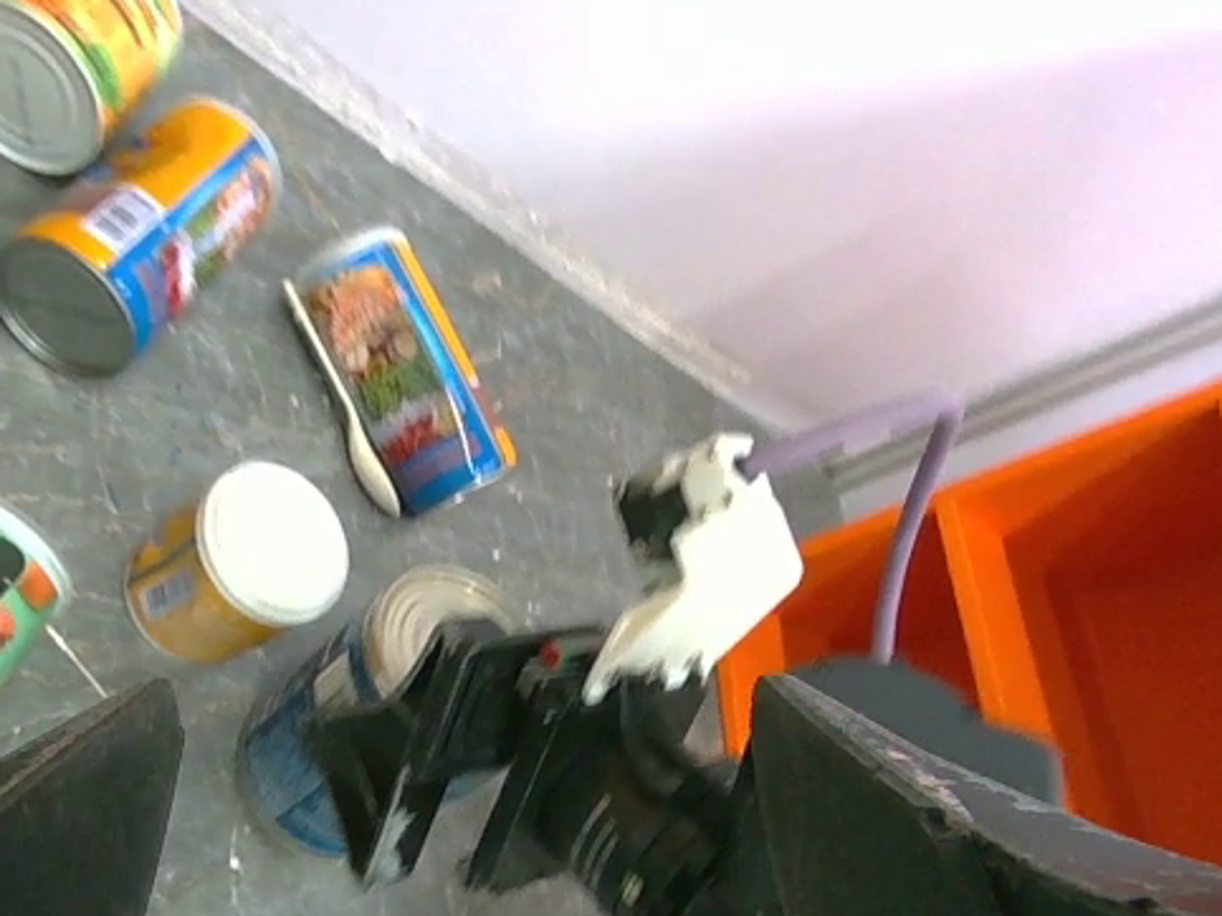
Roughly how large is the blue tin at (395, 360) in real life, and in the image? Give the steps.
Actual span ≈ 14.2 cm
Edge pixels: (337, 246), (464, 494)
Span in pixels = √((464 - 337)² + (494 - 246)²) = 279 px
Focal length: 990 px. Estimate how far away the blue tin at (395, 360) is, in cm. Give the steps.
Distance = focal length · actual span / span in pixels = 990 · 14.2 / 279 = 50.4 cm
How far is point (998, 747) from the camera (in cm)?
21.2
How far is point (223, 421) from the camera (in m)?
0.482
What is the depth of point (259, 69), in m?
0.586
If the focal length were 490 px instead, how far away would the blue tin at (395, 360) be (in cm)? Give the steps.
Distance = focal length · actual span / span in pixels = 490 · 14.2 / 279 = 24.9 cm
